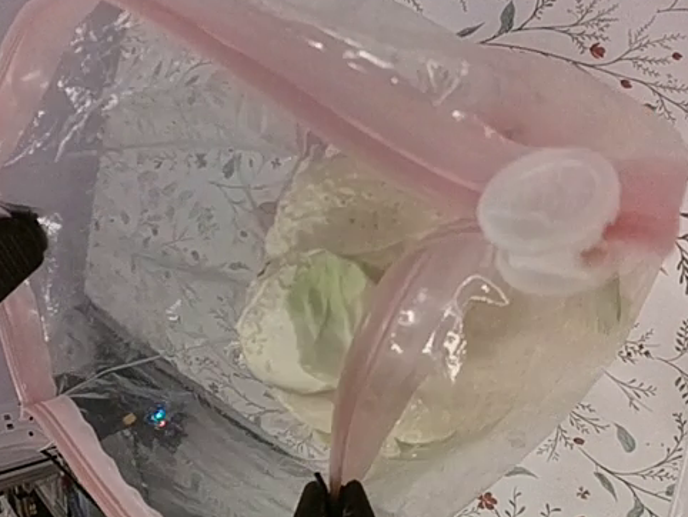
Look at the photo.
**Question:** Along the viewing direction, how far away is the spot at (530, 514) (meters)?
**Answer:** 0.334m

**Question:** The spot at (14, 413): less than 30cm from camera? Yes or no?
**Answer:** No

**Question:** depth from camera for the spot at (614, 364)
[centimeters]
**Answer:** 29.9cm

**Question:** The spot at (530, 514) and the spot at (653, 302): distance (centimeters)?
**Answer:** 19.1cm

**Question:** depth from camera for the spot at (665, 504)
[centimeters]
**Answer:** 27.5cm

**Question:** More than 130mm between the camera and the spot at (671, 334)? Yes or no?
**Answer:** Yes

